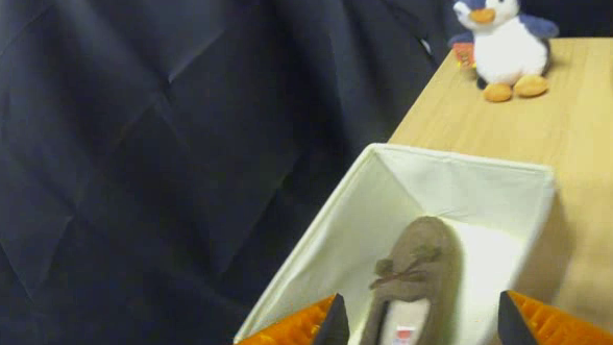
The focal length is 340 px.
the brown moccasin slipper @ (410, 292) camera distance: 325 millimeters
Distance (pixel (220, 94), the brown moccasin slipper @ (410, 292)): 669 millimeters
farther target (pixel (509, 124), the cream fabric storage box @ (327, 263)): Pixel (509, 124)
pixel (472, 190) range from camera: 286 millimeters
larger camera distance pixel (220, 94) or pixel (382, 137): Pixel (382, 137)
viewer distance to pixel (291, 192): 927 millimeters
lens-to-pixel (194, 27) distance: 730 millimeters
